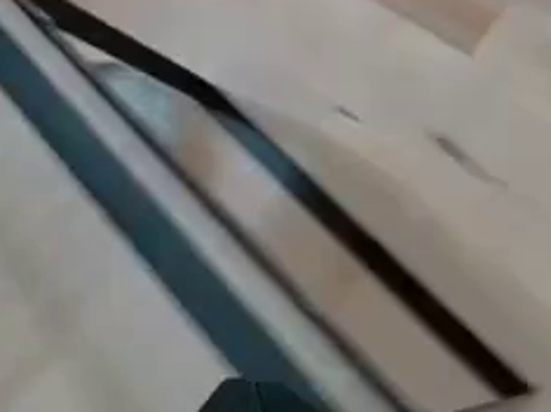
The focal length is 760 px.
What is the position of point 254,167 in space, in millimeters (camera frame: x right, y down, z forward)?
(-11, -17, 351)

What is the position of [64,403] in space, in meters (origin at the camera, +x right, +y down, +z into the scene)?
(-0.056, 0.053, 0.193)

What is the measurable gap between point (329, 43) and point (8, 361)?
206 millimetres

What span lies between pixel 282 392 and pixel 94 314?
0.106 m

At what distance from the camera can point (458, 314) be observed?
0.981ft

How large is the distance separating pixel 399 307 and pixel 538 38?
0.375ft

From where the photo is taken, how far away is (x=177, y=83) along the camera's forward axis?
0.379 metres

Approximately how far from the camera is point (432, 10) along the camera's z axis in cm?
32.7

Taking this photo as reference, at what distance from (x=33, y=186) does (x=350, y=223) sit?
151mm

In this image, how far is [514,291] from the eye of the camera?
0.292m

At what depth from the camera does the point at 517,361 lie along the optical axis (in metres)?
0.286

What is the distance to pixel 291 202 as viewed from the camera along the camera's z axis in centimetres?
33.9

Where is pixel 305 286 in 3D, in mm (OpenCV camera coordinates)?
(12, 35, 328)

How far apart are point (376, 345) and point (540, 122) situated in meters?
0.105

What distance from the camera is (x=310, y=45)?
349 millimetres

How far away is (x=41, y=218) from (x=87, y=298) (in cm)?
2.9

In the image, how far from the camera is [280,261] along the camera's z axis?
1.103 ft

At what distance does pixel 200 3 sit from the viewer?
380 millimetres
